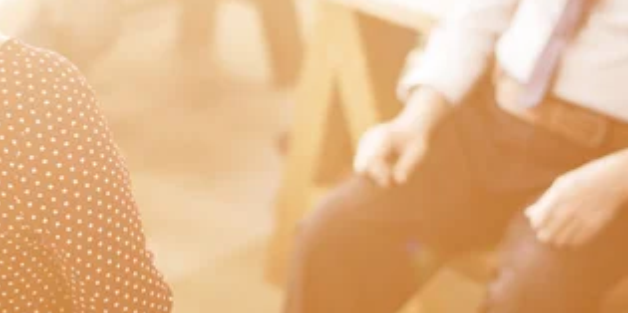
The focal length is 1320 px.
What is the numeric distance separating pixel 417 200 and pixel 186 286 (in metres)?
0.89

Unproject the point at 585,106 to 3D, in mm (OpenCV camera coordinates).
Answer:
(462, -85, 2258)

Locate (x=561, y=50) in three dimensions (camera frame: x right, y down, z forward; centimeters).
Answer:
(42, -18, 224)

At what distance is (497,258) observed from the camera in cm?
221

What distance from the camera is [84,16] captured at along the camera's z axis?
9.13 ft

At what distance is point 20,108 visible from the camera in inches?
55.6

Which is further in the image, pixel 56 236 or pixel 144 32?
pixel 144 32

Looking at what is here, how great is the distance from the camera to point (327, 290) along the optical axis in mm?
2219

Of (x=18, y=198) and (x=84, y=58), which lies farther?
(x=84, y=58)

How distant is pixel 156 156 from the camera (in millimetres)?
3466

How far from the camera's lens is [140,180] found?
132 inches

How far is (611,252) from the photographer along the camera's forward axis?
2081 mm

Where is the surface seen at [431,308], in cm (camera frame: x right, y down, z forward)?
(24, 31, 274)

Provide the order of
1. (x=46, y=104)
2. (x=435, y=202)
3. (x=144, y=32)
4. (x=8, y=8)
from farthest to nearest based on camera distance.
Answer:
(x=144, y=32)
(x=8, y=8)
(x=435, y=202)
(x=46, y=104)

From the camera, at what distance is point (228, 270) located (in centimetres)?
301

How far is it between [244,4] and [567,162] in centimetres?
221

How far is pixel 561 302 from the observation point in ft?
6.68

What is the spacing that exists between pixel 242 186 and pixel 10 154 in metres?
1.93

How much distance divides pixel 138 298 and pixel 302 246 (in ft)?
2.39

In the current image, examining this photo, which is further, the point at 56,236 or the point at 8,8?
the point at 8,8

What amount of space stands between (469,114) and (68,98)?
107cm

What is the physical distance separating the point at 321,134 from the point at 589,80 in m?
0.73

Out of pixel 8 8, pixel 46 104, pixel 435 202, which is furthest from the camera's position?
pixel 8 8
